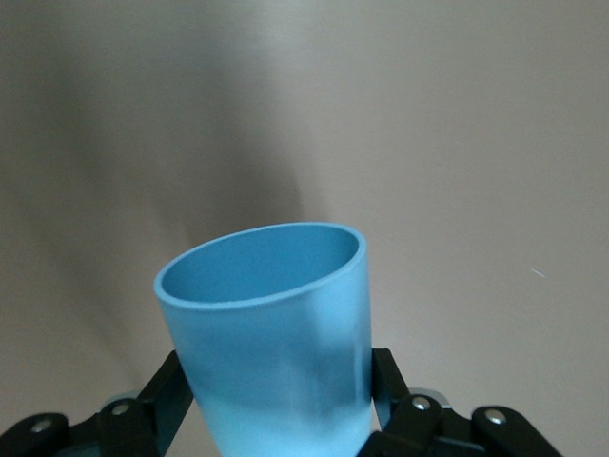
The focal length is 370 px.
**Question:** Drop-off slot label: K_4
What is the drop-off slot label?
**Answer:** The drop-off slot label is K_4.

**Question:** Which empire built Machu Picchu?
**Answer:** The Inca Empire

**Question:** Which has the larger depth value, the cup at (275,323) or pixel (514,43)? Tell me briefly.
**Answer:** Between the cup at (275,323) and pixel (514,43), the one lying at greater depth is pixel (514,43).

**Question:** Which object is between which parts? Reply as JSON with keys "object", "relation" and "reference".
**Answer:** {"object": "blue cup", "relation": "between", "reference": "black gripper fingers"}

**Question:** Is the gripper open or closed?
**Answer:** Partly open, around a cup

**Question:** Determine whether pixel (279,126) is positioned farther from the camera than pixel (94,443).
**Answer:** yes

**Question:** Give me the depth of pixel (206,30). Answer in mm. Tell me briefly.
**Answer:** The camera is separated from pixel (206,30) by 223 millimeters.

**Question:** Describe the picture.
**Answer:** A plain light-blue cup sits between the black fingers of a gripper, in front of a plain greyish surface.

